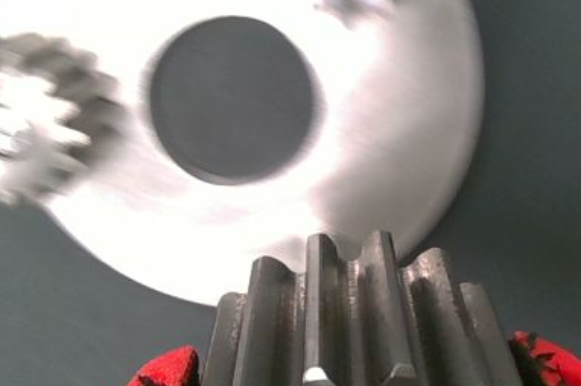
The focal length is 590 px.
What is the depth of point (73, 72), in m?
0.145
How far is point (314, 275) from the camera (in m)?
0.085
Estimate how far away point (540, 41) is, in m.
0.157
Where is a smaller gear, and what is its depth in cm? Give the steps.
Location: (20, 110)
Edge pixels: (3, 38), (24, 197)
Size in the image = sqrt((24 - 3)**2 + (197 - 38)**2) = 160 px
True size ~ 3.9 cm
Distance from the camera = focal length * true size / size in the image = 590 * 3.9 / 160 = 14.4 cm
